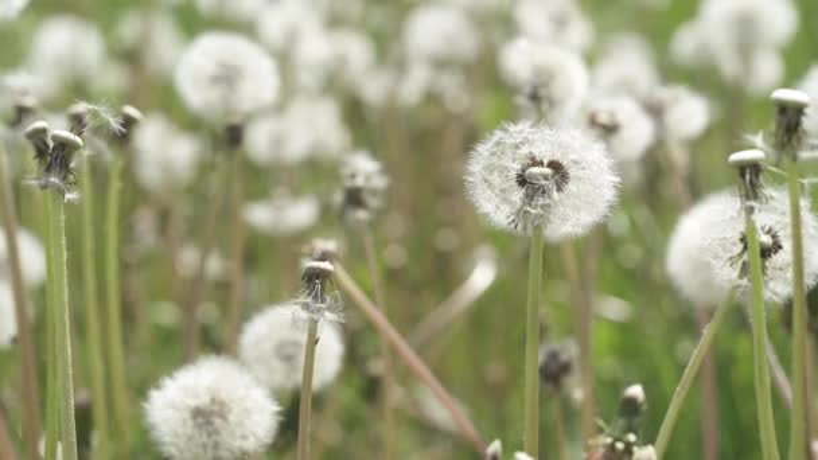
Which of these two is further from the camera: the white feathery seed @ (x=541, y=179), the dandelion stem @ (x=113, y=305)? Reply in plain English. -> Checking the white feathery seed @ (x=541, y=179) against the dandelion stem @ (x=113, y=305), the farther from the camera turns out to be the dandelion stem.
How wide must the gripper open to fit around the dandelion stem @ (x=113, y=305)? Give it in cm. Reply in plain English. -> Edge to edge, the dandelion stem @ (x=113, y=305) spans 0.4 centimeters.
Please, the length of the white feathery seed @ (x=541, y=179)? Give it in cm. Reply in plain English. -> In the real world, the longest dimension of the white feathery seed @ (x=541, y=179) is about 4.3 centimeters.
